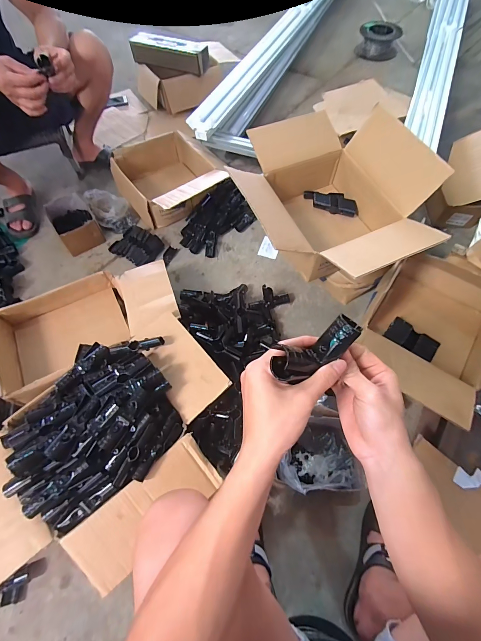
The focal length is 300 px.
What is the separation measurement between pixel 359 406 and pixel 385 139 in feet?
2.52

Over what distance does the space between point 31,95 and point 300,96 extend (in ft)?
4.19

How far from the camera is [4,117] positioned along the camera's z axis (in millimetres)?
982

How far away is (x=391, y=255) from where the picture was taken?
0.67 m

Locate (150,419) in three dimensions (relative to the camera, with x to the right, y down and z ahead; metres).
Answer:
(-0.186, 0.207, 0.632)

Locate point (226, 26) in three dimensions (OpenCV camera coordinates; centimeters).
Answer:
(-8.7, -183.4, 189.0)

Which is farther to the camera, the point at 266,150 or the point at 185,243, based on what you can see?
the point at 185,243

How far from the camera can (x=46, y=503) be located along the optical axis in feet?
1.84

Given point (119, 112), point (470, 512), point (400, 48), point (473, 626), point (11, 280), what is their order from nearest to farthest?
point (473, 626), point (470, 512), point (11, 280), point (119, 112), point (400, 48)

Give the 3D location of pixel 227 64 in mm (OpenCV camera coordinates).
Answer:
(-63, -1241, 1469)

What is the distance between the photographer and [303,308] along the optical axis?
0.97 metres

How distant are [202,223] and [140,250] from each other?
24.0 cm

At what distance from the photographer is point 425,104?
1131 mm

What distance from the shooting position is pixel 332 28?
1839 mm

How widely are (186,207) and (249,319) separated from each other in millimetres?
539

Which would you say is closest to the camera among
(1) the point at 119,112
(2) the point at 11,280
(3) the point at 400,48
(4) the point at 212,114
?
(2) the point at 11,280

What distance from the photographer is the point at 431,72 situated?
125.2cm

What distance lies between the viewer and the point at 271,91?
1.54 m

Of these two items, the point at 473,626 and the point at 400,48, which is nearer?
the point at 473,626

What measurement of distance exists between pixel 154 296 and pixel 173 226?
0.44 meters

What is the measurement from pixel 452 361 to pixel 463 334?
0.09 m

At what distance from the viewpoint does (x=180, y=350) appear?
0.74 metres

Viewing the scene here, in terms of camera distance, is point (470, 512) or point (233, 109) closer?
point (470, 512)
